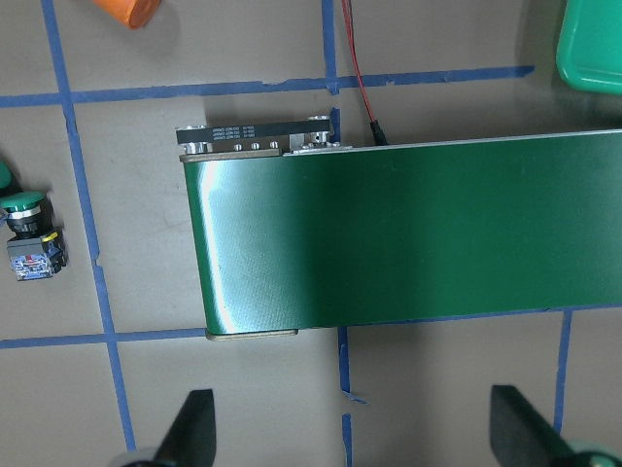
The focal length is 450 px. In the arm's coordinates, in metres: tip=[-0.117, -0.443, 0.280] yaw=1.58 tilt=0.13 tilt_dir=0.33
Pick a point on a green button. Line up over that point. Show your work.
Green button: pixel (22, 201)
Where the gripper would land: (319, 246)
Gap right in the picture ≈ -0.258 m
Gap up in the picture ≈ 0.038 m
Picture right, in the arm's axes = (cos(yaw), sin(yaw)) = (cos(1.58), sin(1.58)) = (-0.009, 1.000)
Picture up, in the arm's axes = (-sin(yaw), cos(yaw)) = (-1.000, -0.009)
Move = gap right × picture right + gap up × picture up = -0.258 × (-0.009, 1.000) + 0.038 × (-1.000, -0.009) = (-0.036, -0.258) m
Target = tip + move = (-0.117, -0.443) + (-0.036, -0.258) = (-0.153, -0.701) m
Length of the move = √((-0.036)² + (-0.258)²) = 0.260 m
Lined up before the move (within 0.02 m)? 0.260 ≥ 0.02, so no
